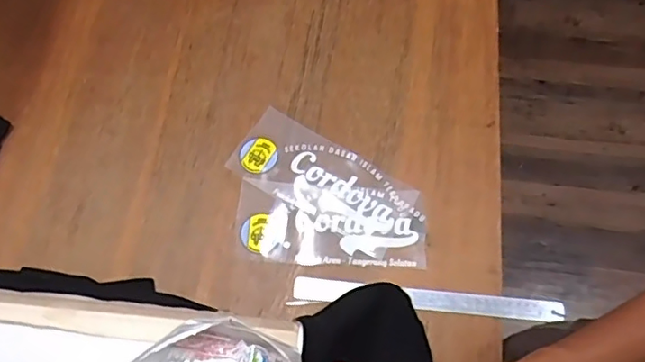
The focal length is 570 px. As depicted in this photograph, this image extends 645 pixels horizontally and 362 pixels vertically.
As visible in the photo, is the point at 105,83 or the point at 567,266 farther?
the point at 567,266

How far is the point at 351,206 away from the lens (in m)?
0.76

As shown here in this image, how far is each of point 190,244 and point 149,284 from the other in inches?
2.82

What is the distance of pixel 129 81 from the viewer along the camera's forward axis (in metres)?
0.83

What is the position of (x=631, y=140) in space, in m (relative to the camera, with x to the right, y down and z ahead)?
(0.906, -0.120, 1.671)

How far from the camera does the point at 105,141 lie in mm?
800

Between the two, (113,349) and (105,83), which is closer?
(113,349)

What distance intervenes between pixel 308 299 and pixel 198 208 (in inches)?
7.58

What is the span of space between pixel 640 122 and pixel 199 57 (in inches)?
55.97

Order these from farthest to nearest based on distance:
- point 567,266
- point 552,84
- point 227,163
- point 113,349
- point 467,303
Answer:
1. point 552,84
2. point 567,266
3. point 227,163
4. point 467,303
5. point 113,349

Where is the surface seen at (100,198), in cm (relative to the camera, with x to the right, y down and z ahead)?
(-30.0, 2.4, 76.8)

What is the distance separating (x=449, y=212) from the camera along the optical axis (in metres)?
0.76

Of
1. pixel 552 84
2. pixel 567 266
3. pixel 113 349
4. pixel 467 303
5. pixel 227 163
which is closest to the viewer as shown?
pixel 113 349

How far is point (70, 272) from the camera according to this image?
72.7 cm

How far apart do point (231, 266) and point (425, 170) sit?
0.952 ft

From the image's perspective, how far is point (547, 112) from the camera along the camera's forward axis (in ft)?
5.55

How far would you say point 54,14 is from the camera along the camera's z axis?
0.89m

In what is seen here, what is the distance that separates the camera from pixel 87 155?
0.79 m

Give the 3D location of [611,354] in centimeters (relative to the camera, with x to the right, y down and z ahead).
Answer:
(18.7, 11.2, 36.8)

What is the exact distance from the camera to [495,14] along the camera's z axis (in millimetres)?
851

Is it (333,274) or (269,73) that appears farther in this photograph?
(269,73)

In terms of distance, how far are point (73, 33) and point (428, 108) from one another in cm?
55.2

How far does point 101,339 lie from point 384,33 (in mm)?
577
